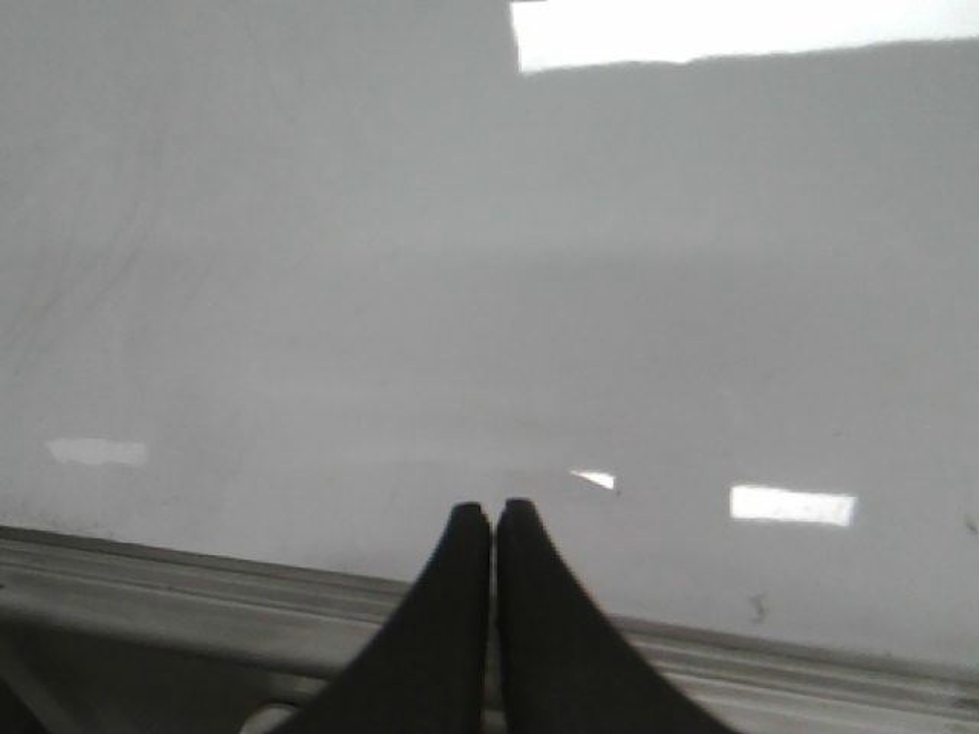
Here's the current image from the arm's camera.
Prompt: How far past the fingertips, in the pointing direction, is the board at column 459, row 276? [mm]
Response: Approx. 63mm.

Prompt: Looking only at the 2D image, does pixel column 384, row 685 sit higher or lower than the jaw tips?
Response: Lower.

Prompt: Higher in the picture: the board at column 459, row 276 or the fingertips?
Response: The board at column 459, row 276.

